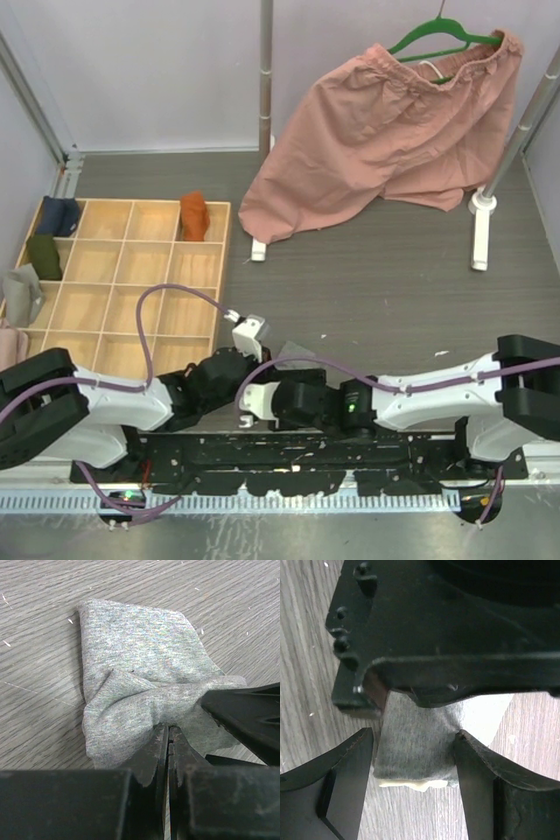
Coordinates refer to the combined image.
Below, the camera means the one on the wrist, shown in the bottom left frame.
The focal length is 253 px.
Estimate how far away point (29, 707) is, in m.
0.13
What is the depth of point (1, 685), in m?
0.12
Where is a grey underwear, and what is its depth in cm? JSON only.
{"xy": [140, 659], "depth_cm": 15.5}
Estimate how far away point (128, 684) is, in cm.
14.2
